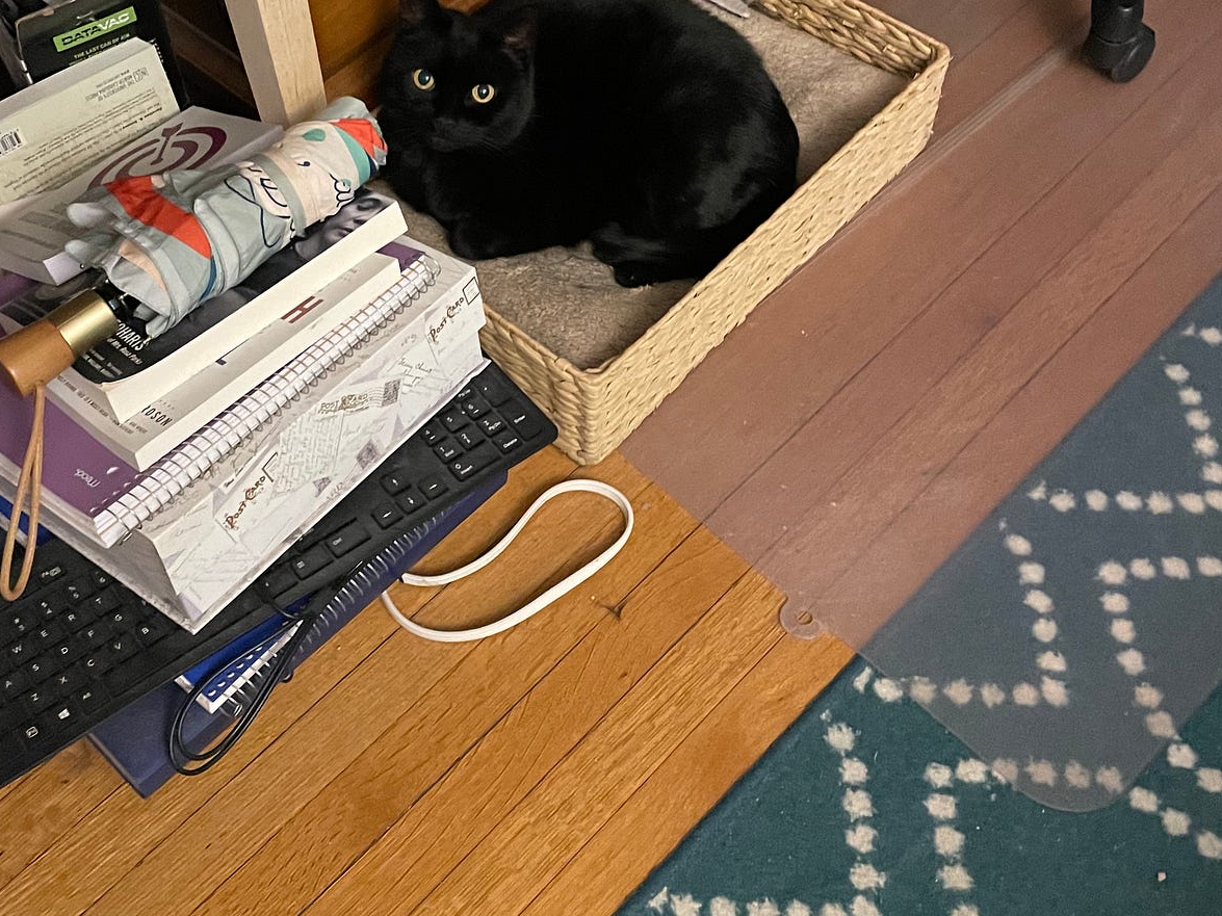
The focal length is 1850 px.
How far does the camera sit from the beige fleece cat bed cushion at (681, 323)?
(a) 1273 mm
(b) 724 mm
(a)
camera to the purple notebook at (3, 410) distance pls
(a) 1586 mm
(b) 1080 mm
(b)
